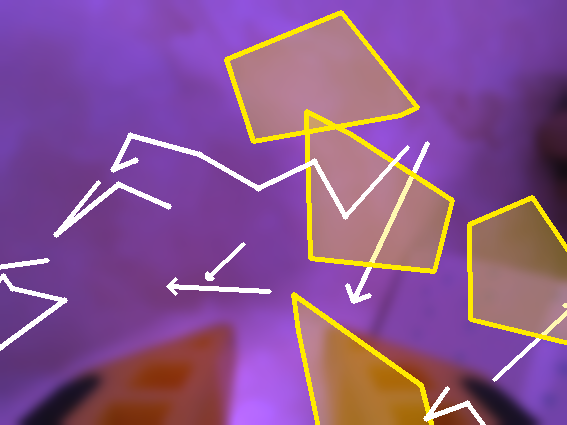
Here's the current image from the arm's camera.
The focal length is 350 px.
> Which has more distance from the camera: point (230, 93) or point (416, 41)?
point (416, 41)
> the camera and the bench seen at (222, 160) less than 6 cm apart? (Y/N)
N
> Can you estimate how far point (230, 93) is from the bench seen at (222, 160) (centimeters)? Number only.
2.1
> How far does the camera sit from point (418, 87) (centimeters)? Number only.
14.8
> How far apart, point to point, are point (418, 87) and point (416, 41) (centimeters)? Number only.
1.9
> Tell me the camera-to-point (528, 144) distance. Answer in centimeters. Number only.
19.7
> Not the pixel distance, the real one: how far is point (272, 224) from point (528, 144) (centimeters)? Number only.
17.0
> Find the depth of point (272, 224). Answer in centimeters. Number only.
12.0
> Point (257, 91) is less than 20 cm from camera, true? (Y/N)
Y
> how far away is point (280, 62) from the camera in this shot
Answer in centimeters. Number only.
11.5
